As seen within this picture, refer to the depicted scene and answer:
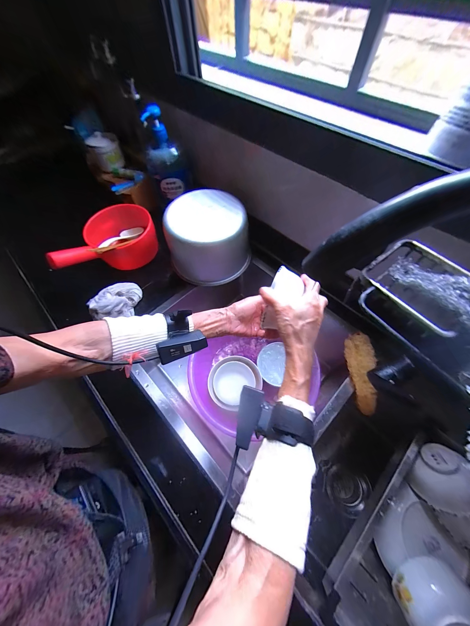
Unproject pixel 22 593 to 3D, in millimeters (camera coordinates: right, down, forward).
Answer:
(-155, 204, 157)

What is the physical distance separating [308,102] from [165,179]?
0.450 meters

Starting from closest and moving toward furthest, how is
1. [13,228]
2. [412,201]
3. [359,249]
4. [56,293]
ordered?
[412,201], [359,249], [13,228], [56,293]

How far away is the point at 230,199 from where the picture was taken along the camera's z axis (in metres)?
0.553

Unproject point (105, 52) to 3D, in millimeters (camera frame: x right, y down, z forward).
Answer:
(-318, -641, 532)

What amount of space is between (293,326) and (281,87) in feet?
2.335

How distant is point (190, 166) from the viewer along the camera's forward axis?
2.086ft

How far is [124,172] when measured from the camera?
2.327 ft

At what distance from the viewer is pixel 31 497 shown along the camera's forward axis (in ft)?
0.631

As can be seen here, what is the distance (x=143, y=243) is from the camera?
568 mm

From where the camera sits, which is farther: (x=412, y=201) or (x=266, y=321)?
(x=266, y=321)

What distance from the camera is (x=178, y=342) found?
0.316 meters

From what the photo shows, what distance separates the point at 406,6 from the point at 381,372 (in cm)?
70.9

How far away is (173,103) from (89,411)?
0.761 m

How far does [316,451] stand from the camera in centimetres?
73.6

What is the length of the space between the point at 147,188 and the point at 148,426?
0.683m

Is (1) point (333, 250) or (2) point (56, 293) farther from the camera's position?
(2) point (56, 293)

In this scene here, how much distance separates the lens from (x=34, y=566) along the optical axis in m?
0.175

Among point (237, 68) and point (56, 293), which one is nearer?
point (237, 68)

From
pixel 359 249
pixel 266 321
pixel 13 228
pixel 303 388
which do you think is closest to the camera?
pixel 359 249

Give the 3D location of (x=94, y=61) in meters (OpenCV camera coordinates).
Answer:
(-0.373, -0.669, 0.575)

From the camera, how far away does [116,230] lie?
26.28 inches

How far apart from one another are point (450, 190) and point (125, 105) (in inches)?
32.85
